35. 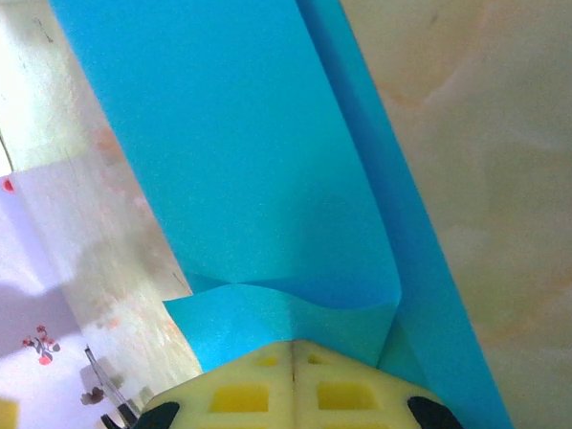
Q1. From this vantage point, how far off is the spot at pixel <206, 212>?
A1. 10.4 cm

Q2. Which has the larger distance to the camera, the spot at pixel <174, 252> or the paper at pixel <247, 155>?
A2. The spot at pixel <174, 252>

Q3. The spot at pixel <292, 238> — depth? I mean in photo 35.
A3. 7.9 cm

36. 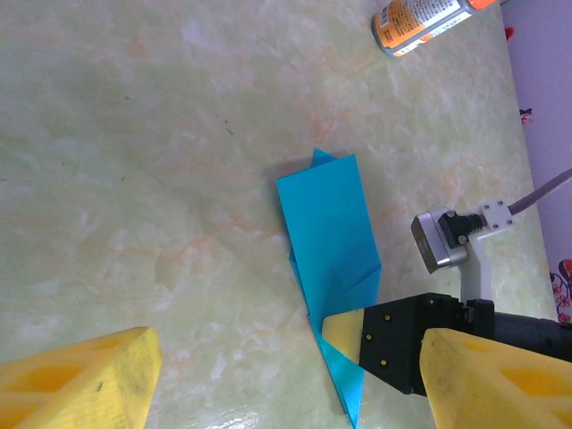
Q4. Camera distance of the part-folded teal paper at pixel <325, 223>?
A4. 27.2 cm

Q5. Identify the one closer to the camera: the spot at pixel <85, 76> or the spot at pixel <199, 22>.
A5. The spot at pixel <85, 76>

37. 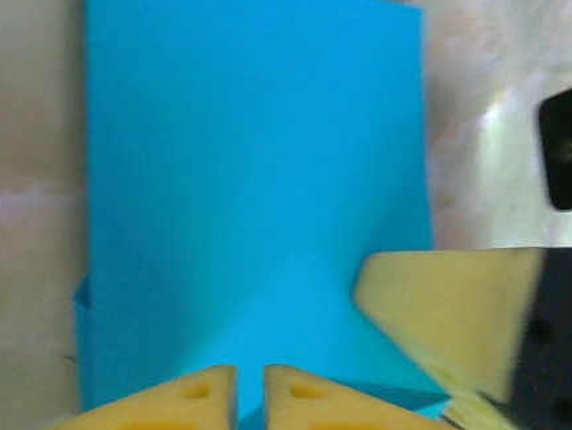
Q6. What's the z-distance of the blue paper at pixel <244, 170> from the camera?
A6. 10.6 cm

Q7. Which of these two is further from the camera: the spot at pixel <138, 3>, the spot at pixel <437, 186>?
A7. The spot at pixel <437, 186>

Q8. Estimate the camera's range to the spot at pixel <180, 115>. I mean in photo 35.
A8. 9.3 cm

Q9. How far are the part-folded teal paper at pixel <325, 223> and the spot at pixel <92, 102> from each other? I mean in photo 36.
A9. 17.3 cm

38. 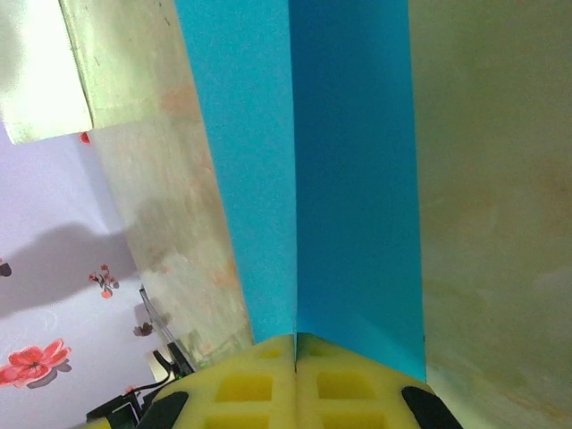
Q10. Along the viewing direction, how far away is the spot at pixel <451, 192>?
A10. 6.6 cm

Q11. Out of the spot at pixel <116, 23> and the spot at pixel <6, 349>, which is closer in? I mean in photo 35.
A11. The spot at pixel <116, 23>

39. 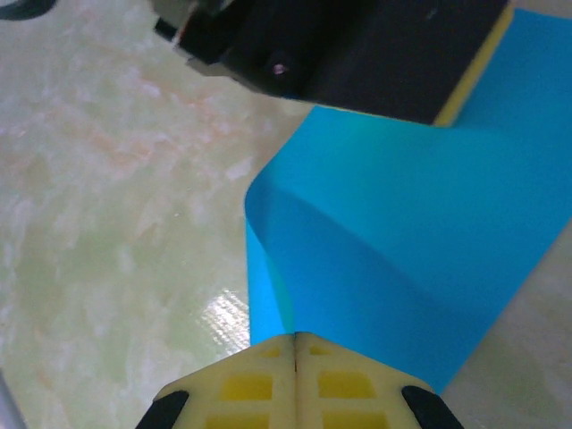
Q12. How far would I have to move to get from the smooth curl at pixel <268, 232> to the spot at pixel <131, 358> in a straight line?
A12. 9.4 cm

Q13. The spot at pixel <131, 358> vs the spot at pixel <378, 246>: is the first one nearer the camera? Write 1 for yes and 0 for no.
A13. 0

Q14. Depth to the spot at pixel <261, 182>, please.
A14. 15.5 cm

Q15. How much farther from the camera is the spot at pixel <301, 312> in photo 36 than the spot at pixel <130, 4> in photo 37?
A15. 17.4 cm

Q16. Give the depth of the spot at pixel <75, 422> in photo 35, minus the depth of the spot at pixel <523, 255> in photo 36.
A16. 14.3 cm

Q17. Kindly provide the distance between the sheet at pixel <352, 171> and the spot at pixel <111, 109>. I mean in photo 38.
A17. 30.6 cm

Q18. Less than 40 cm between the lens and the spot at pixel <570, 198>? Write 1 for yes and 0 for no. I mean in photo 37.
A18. 1

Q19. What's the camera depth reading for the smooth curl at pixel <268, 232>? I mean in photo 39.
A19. 14.9 cm

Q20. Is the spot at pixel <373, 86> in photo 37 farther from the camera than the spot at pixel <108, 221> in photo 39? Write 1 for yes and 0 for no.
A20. 0

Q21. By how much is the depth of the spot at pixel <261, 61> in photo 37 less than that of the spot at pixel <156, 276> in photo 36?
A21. 9.0 cm

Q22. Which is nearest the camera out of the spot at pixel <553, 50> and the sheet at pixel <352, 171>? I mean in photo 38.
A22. The spot at pixel <553, 50>

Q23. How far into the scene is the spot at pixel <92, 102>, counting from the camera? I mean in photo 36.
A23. 18.7 cm

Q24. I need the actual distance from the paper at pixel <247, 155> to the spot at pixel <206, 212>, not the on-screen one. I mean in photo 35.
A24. 3.1 cm

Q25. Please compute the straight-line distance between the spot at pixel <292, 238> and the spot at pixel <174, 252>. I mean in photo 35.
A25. 7.0 cm

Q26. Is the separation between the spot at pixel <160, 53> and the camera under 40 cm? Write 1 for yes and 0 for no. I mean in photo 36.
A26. 1

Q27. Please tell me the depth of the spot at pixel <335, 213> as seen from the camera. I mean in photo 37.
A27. 12.9 cm

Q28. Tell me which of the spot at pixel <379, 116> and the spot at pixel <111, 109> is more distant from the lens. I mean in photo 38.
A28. The spot at pixel <111, 109>

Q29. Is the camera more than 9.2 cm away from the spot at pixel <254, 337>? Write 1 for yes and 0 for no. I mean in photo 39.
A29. 1

